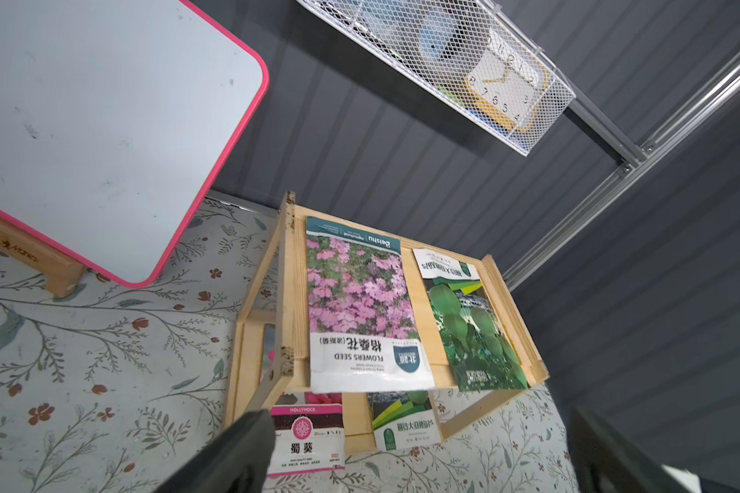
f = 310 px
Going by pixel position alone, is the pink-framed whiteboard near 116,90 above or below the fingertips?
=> above
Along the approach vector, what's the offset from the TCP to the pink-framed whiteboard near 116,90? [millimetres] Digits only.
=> 288
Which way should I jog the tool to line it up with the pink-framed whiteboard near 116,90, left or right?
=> left
